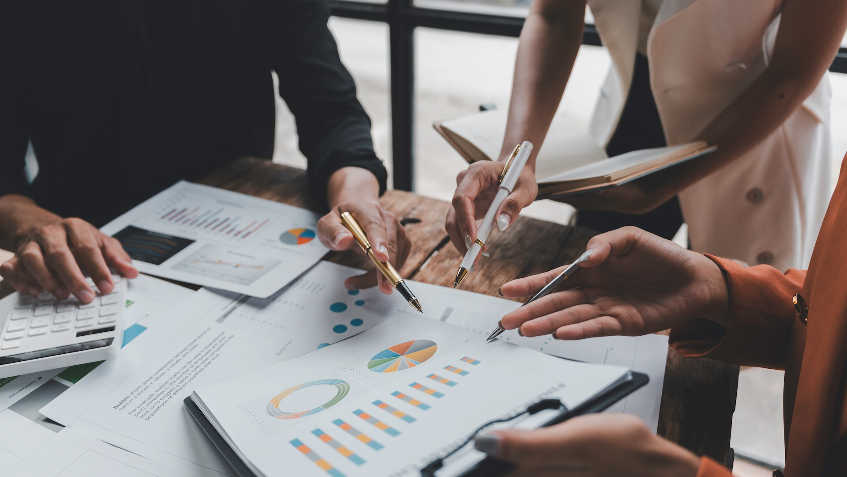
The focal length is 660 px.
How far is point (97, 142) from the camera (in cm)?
80.4
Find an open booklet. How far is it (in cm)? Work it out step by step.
Pixel: (562, 153)
Opposite edges: (433, 126), (710, 151)
Size in the image = √((710 − 433)² + (151 − 126)²) = 278 px
Physical size ≈ 30.8 cm
Distance = focal length × physical size ÷ size in the image = 660 × 30.8 ÷ 278 = 73.1 cm
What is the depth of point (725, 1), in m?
0.70
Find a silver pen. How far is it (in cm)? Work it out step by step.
Pixel: (547, 289)
Opposite edges: (485, 341), (592, 250)
Size in the image = √((592 − 485)² + (341 − 250)²) = 140 px
Physical size ≈ 10.8 cm
Distance = focal length × physical size ÷ size in the image = 660 × 10.8 ÷ 140 = 50.9 cm
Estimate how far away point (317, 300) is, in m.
0.58
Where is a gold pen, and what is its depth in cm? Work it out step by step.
Pixel: (379, 264)
Opposite edges: (341, 212), (422, 312)
Size in the image = √((422 − 341)² + (312 − 212)²) = 129 px
Physical size ≈ 10.7 cm
Distance = focal length × physical size ÷ size in the image = 660 × 10.7 ÷ 129 = 54.7 cm
